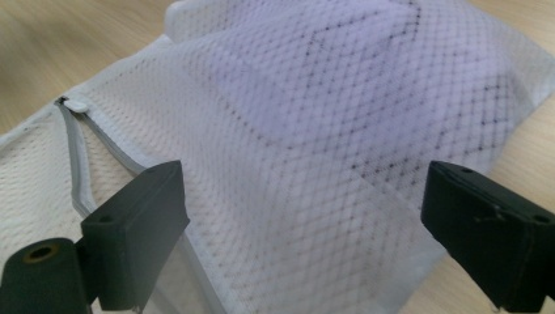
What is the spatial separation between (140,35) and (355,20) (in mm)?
221

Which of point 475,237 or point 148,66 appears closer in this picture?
point 475,237

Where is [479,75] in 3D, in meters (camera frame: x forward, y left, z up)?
(0.149, -0.107, 0.043)

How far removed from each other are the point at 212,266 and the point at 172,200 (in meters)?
0.082

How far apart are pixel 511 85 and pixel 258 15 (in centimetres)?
17.8

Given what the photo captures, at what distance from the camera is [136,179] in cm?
8.3

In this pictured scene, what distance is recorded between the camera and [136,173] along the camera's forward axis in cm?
19.0

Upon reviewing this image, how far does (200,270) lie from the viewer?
0.154 metres

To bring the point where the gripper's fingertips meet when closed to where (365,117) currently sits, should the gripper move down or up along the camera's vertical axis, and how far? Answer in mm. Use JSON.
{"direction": "up", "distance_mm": 29}

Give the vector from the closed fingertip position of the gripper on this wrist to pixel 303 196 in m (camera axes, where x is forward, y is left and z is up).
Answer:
(0.044, -0.005, -0.015)

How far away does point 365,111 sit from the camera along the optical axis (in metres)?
0.159

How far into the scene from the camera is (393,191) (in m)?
0.146

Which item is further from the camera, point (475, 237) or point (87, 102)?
point (87, 102)

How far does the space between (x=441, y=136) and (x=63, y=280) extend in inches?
6.14

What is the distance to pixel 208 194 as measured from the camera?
7.01 inches

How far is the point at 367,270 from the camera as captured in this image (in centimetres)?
14.0

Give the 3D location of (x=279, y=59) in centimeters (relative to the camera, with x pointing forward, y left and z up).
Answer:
(19.1, -0.2, 6.5)

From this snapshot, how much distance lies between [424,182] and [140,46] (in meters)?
0.274

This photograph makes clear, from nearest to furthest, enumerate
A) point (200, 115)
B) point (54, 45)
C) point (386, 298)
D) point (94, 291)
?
1. point (94, 291)
2. point (386, 298)
3. point (200, 115)
4. point (54, 45)

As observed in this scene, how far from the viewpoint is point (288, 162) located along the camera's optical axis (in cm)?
16.6

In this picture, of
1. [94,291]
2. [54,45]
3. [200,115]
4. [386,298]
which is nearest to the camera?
[94,291]

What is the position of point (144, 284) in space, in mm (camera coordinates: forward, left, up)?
(71, 33, -32)

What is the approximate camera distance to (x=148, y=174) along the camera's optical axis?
0.284 ft

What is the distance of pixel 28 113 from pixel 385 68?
11.11 inches

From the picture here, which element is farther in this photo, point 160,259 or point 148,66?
point 148,66

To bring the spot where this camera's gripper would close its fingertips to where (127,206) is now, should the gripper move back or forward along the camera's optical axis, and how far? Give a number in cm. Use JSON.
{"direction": "back", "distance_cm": 4.4}

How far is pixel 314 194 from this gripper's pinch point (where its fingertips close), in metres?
0.047
